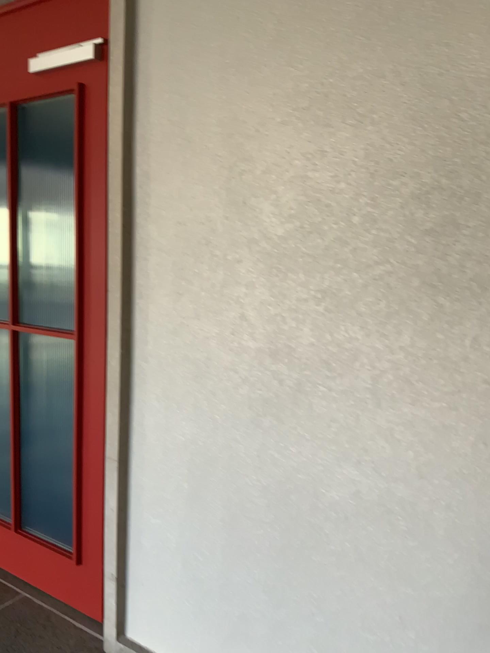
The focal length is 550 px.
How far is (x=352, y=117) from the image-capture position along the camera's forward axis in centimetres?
136

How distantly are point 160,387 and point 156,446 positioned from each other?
201 mm

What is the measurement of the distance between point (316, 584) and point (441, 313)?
0.82m

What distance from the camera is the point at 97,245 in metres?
1.95

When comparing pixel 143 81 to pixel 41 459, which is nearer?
pixel 143 81

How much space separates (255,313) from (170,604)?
40.7 inches

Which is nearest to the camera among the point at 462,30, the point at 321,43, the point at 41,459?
the point at 462,30

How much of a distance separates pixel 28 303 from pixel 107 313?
54 cm

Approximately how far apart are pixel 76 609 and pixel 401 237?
1890 millimetres

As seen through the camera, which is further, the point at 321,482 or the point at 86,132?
the point at 86,132

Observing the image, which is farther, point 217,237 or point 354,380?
point 217,237

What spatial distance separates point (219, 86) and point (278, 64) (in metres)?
0.19

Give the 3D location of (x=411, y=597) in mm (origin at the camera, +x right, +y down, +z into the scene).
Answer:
(413, 683, 1374)

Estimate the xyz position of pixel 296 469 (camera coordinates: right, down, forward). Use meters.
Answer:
(0.14, 0.40, 1.52)

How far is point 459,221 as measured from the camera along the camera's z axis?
1244 millimetres

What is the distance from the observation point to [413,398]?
52.5 inches

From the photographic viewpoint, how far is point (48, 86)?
2.01m

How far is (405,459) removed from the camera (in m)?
1.35

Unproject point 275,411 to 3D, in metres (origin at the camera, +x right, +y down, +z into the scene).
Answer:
(0.08, 0.24, 1.55)

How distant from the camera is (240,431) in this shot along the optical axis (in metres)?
1.62

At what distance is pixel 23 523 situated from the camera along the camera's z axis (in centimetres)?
256

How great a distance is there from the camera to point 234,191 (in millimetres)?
1564

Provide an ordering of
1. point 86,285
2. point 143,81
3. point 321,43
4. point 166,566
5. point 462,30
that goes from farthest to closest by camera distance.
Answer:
point 86,285, point 166,566, point 143,81, point 321,43, point 462,30
